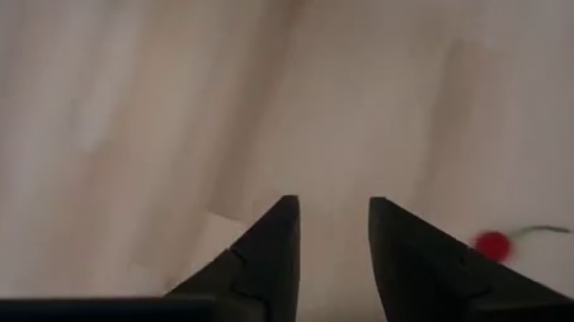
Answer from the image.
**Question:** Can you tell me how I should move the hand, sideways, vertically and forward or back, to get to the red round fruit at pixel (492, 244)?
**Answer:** Right 11.6 cm; down 9.3 cm; forward 13.2 cm.

